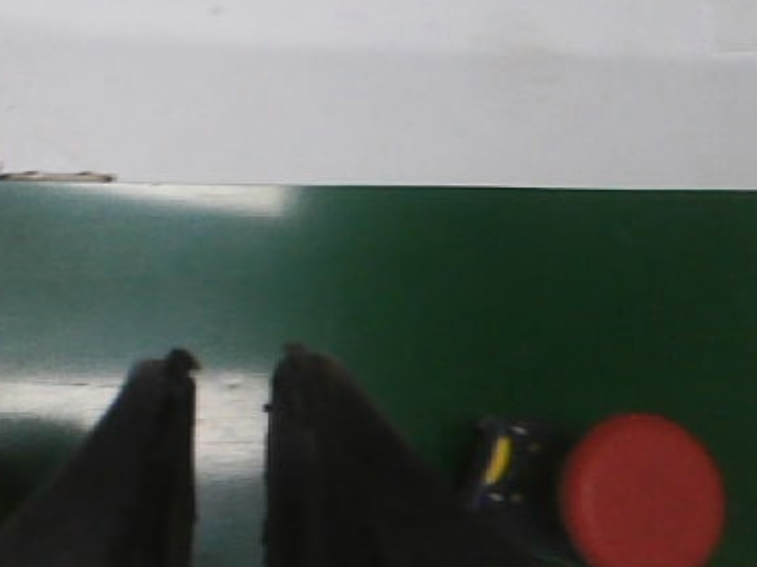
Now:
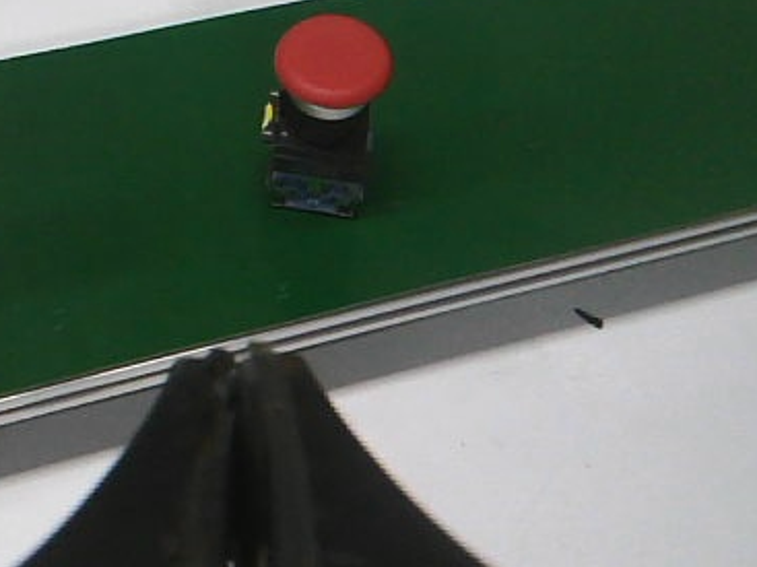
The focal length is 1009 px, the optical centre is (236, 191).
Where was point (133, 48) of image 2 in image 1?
[477, 210]
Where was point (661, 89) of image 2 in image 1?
out of view
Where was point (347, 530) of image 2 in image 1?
on the gripper
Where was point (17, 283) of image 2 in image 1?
hidden
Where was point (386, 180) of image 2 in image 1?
[753, 510]
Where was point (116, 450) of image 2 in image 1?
out of view
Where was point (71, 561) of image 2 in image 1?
on the gripper
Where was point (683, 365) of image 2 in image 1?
out of view
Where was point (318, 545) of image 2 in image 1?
on the gripper
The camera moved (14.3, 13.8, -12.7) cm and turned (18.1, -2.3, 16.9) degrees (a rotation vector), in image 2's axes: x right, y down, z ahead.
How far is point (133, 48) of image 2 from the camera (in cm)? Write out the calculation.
Same point in image 1: (477, 210)
Lens distortion: small
Corrected for the turn = (477, 210) rotated by (-18.1, 2.3, -16.9) degrees = (576, 455)
Shift in x = 576 - 133 = 443 px
Pixels from centre = 576 - 236 = 340 px
Depth = (focal length × move right - pixels from centre × move ahead) / shift = (1009 × 14.3 - 340 × (-12.7)) / 443 = (14428.7 - (-4318)) / 443 = 18746.7 / 443 = 42.3 cm
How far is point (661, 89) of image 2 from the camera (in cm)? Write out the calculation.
Same point in image 1: out of view, so can't triangulate
Depth by eye ≈ 41.7 cm
